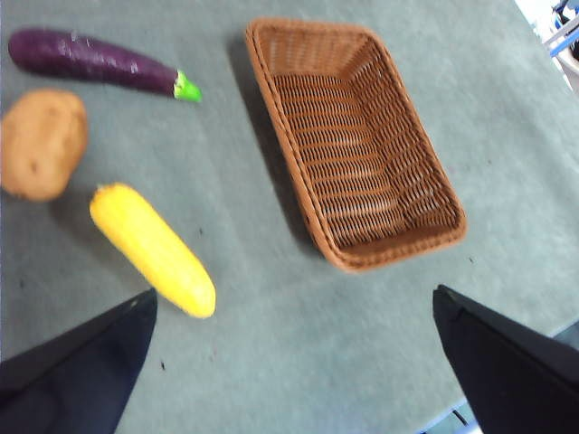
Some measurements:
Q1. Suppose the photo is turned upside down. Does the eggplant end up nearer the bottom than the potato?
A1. yes

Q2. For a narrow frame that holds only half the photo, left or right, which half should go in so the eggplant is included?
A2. left

